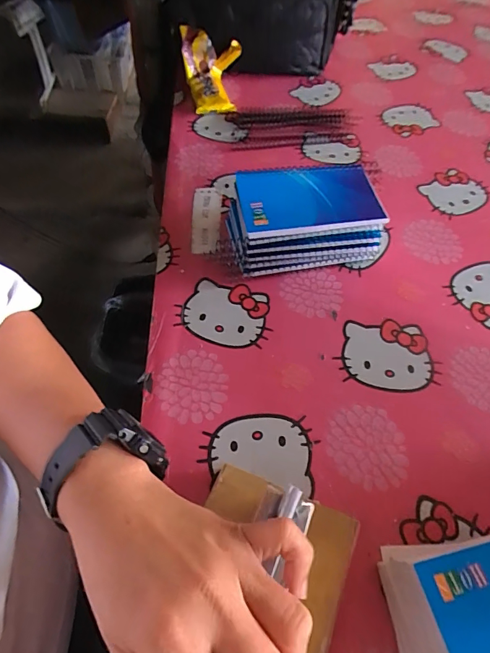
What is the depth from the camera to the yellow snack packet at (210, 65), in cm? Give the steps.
Edges: (202, 30), (202, 114)
Real size parallel to the image plane ≈ 12.3 cm
Apparent size = 114 − 30 = 84 px
Focal length ≈ 410 px
Distance = focal length × real size / apparent size = 410 × 12.3 / 84 = 60.0 cm
